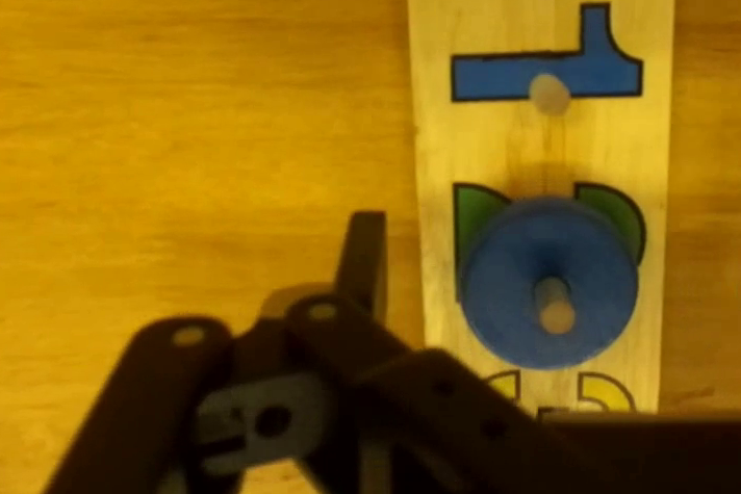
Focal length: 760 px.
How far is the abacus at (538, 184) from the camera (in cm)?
17.0
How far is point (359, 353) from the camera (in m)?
0.11
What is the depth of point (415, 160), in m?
0.17
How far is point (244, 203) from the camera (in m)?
0.18
